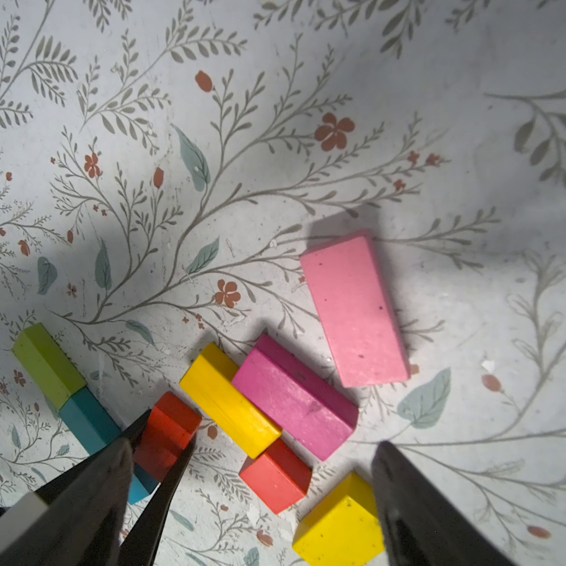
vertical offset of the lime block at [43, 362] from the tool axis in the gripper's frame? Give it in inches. down by 2.9
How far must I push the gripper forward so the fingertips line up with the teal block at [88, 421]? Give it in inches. 4.1
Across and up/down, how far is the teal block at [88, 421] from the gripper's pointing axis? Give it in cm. left by 12.6, down by 10.9
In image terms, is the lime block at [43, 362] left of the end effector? Yep
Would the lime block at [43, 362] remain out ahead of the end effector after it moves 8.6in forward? Nope
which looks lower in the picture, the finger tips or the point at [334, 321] The finger tips
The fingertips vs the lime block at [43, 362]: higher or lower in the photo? Lower
